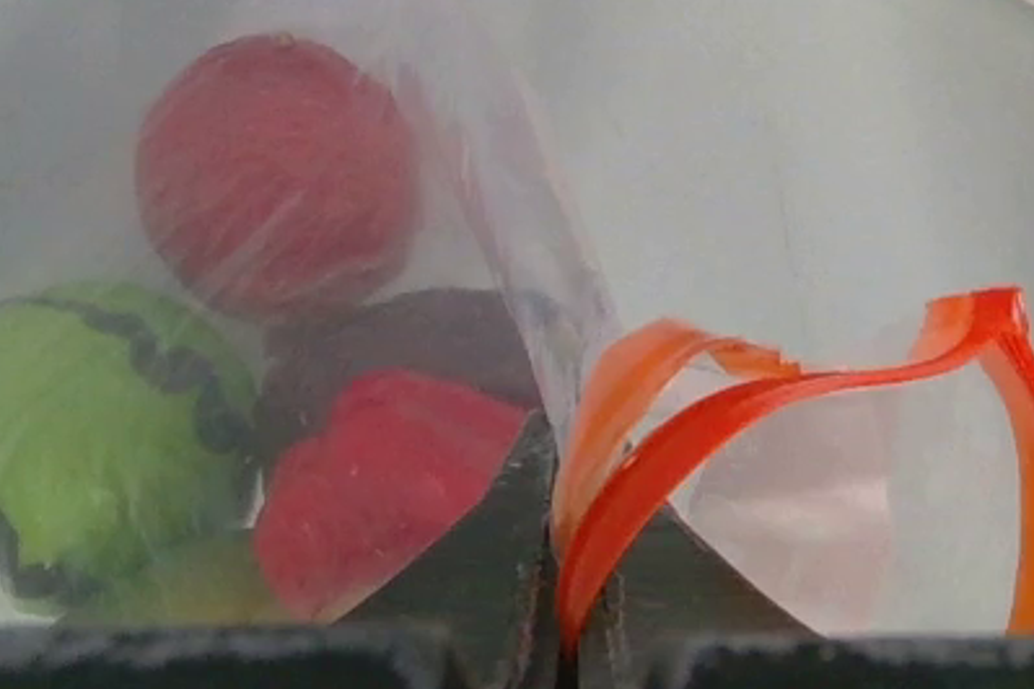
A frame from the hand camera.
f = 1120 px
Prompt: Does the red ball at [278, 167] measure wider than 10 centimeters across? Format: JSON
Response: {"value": false}

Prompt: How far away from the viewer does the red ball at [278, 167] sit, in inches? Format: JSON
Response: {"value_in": 12.9}

